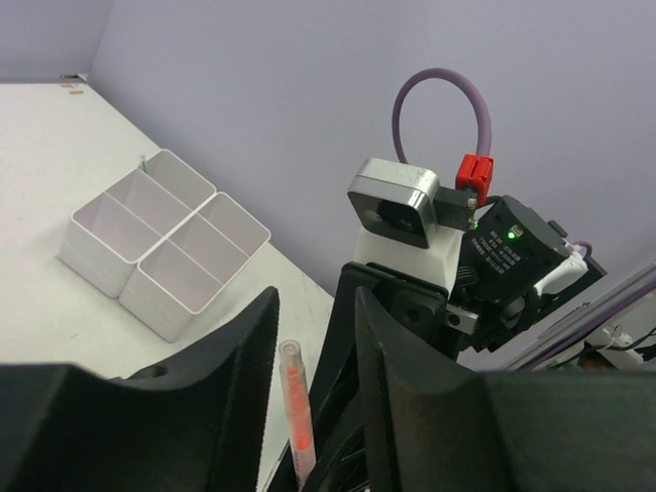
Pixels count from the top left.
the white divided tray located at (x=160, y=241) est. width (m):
0.187
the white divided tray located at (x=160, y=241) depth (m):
0.487
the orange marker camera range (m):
0.178
